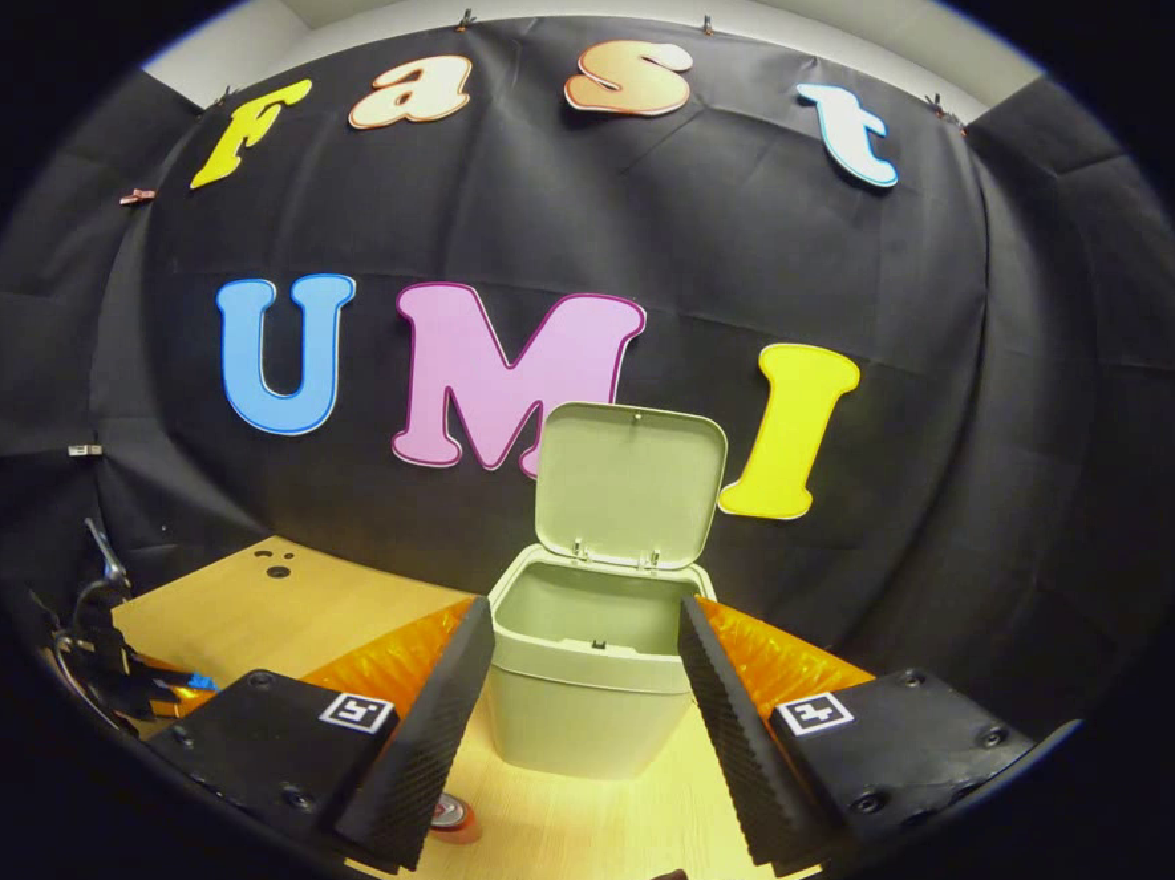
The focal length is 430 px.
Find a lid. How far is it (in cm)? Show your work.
Pixel: (631, 459)
Edge pixels: (538, 473), (716, 498)
Size in the image = √((716 − 538)² + (498 − 473)²) = 180 px
Actual size ≈ 19.2 cm
Distance from the camera = focal length × actual size ÷ size in the image = 430 × 19.2 ÷ 180 = 45.9 cm
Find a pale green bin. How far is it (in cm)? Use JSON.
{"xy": [590, 688], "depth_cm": 27.0}
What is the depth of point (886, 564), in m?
0.605
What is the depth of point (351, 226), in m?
0.524
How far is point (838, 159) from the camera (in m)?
0.453
